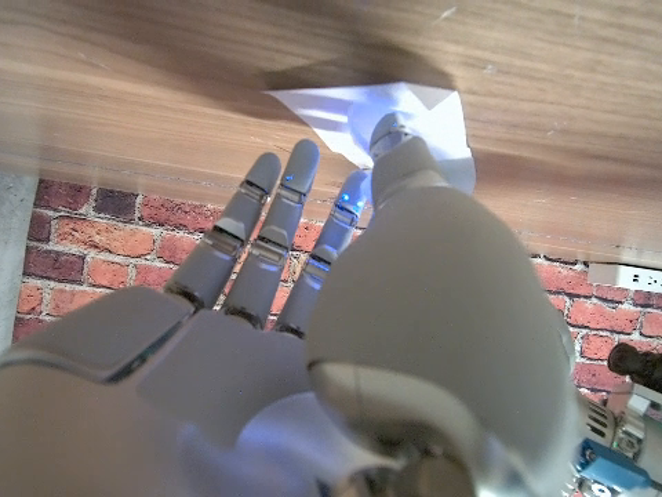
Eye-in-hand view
- camera depth of pixel (210,91): 14.5 cm
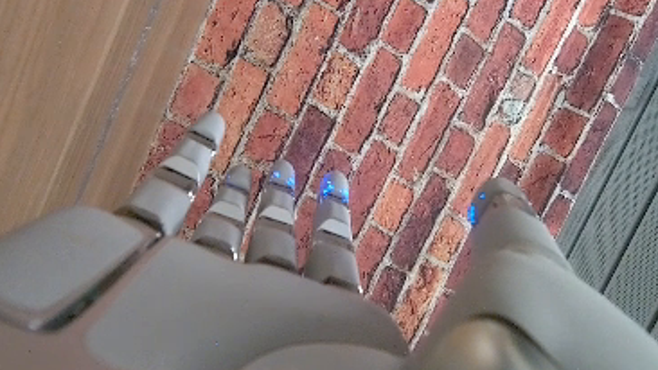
- camera depth of pixel (410,169): 76.8 cm
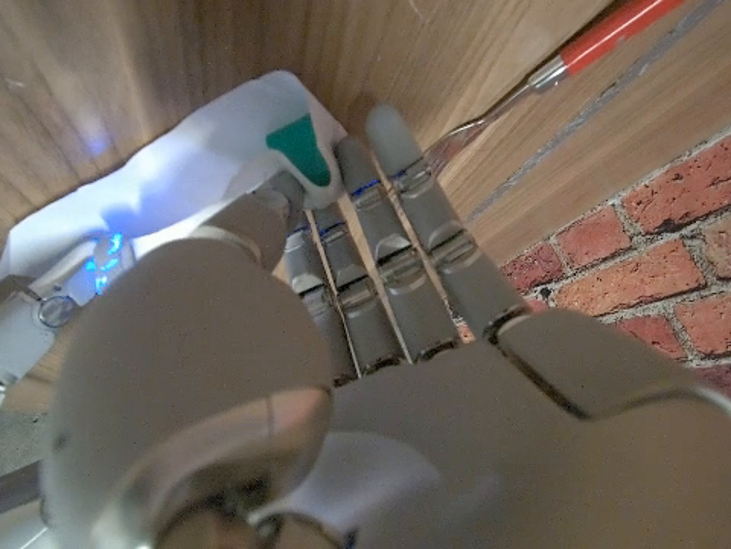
- camera depth of pixel (291,83): 11.9 cm
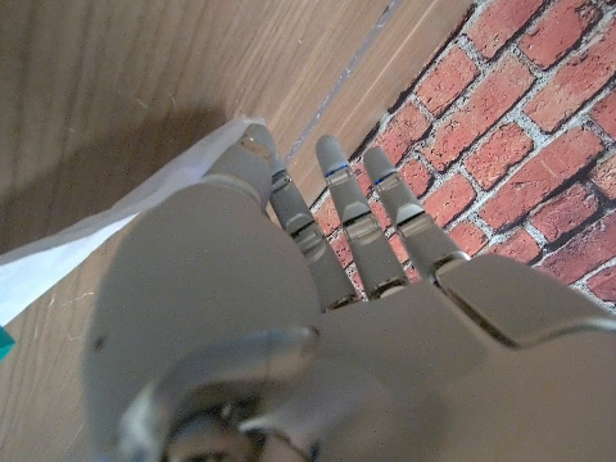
- camera depth of pixel (352,130): 41.4 cm
